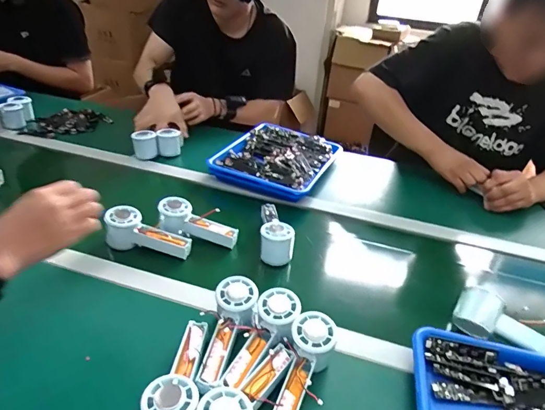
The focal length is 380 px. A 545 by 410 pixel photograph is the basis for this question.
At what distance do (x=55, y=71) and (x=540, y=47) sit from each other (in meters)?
1.521

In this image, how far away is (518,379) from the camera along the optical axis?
0.490 meters

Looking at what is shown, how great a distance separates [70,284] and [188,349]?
266mm

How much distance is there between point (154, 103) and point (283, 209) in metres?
0.495

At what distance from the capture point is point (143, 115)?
102.6cm

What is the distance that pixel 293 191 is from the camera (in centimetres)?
83.3

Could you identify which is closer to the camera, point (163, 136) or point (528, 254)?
point (528, 254)

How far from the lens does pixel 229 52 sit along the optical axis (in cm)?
126.4

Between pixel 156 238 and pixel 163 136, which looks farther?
pixel 163 136

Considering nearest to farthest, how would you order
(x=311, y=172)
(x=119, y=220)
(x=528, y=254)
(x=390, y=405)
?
(x=390, y=405) → (x=119, y=220) → (x=528, y=254) → (x=311, y=172)

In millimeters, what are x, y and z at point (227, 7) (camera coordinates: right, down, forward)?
(-130, -574, 1110)

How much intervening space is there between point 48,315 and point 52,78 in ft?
3.769

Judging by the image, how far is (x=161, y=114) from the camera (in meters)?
1.042

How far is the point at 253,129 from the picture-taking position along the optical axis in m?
1.070

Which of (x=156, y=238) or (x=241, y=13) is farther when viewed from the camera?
(x=241, y=13)

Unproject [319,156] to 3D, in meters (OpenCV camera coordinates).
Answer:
(0.125, -0.127, 1.008)

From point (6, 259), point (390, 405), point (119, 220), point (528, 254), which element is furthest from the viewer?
point (528, 254)

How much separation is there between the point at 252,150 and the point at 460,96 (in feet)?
1.811

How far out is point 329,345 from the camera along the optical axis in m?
0.472

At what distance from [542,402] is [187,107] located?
974 millimetres

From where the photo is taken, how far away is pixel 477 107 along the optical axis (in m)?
1.002

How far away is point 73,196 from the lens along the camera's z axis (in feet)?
1.571

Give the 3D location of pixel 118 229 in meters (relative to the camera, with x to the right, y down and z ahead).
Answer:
(-0.263, 0.042, 0.653)
